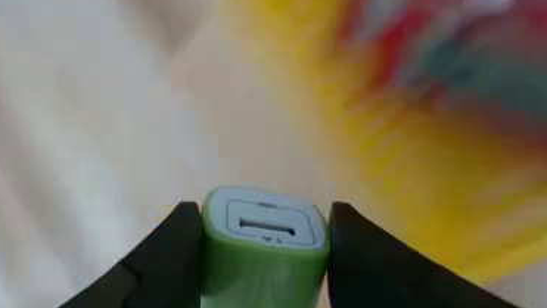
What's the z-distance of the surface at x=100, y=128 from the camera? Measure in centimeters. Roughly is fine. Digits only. 24
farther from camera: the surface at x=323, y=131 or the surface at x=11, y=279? surface at x=11, y=279
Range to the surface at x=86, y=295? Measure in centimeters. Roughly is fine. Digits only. 6
